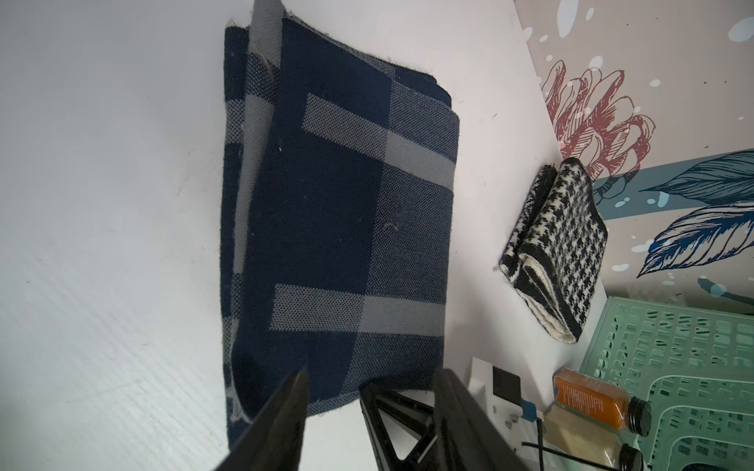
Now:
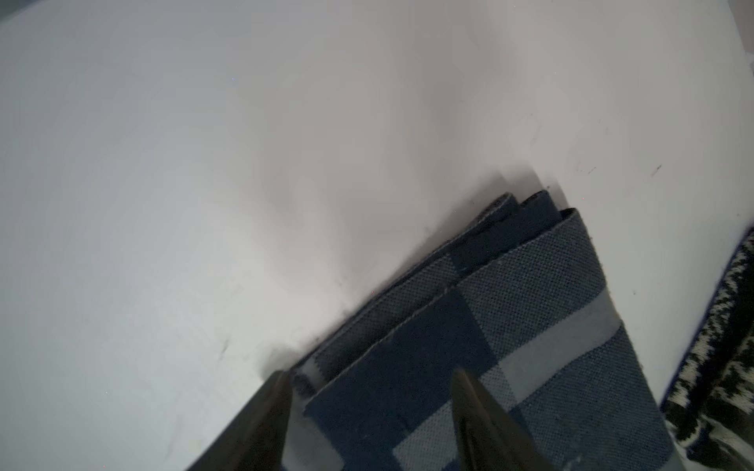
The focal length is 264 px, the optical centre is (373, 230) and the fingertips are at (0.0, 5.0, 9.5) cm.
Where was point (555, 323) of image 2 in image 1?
[424, 146]
